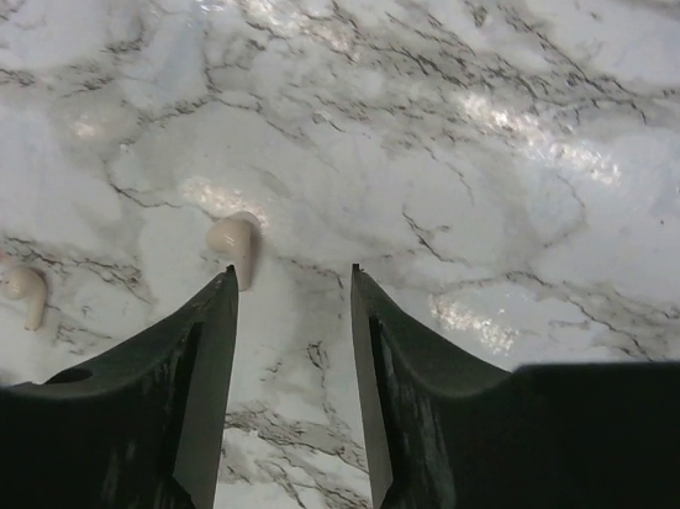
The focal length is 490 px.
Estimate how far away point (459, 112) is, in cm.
18.4
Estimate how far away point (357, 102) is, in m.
0.19
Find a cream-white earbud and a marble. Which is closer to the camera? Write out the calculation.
Cream-white earbud: pixel (22, 282), depth: about 21.4 cm
Marble: pixel (453, 107), depth: about 18.4 cm
Comparison: 18.4 < 21.4
Closer to the camera: marble
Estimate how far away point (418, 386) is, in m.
0.06
